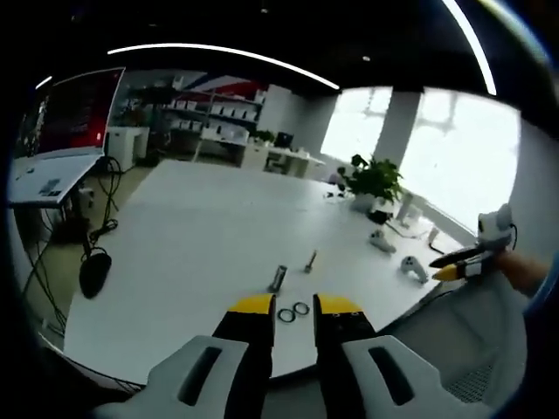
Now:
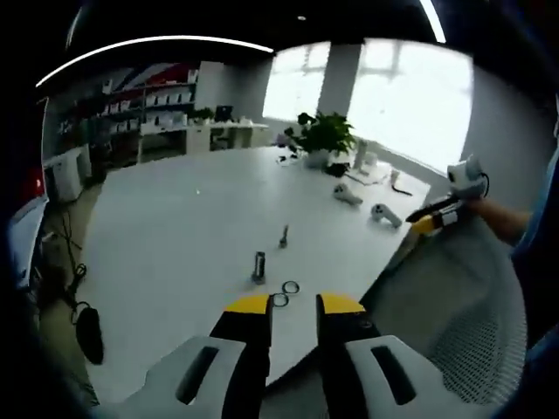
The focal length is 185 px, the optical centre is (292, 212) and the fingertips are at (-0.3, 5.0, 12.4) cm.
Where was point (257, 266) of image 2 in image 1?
[276, 279]
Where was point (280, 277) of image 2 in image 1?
[295, 296]
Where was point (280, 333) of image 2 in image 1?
[284, 344]
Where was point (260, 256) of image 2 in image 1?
[282, 269]
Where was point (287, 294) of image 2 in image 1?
[296, 313]
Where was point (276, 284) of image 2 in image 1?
[289, 301]
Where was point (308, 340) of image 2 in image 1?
[308, 356]
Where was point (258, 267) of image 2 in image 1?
[277, 280]
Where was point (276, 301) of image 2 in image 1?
[284, 316]
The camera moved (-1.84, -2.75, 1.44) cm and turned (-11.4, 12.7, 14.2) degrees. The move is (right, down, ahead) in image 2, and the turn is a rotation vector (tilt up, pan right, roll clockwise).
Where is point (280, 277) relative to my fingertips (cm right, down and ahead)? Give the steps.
Same point in image 1: (295, 296)
Lens distortion: too large to triangulate
Depth ≈ 36.4 cm
Right of the camera ≈ -2.3 cm
Down from the camera ≈ 13.2 cm
Offset = (right, down, depth) − fingertips = (-2.3, 13.2, 36.4) − (-0.3, 5.0, 12.4) = (-2.0, 8.2, 24.0) cm
Between the fingers? no
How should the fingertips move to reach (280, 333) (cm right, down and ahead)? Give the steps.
Same point in image 1: (284, 344)
Lens distortion: too large to triangulate
Depth ≈ 25.9 cm
Right of the camera ≈ -1.9 cm
Down from the camera ≈ 19.8 cm
Offset = (right, down, depth) − fingertips = (-1.9, 19.8, 25.9) − (-0.3, 5.0, 12.4) = (-1.6, 14.8, 13.5) cm
Between the fingers? no
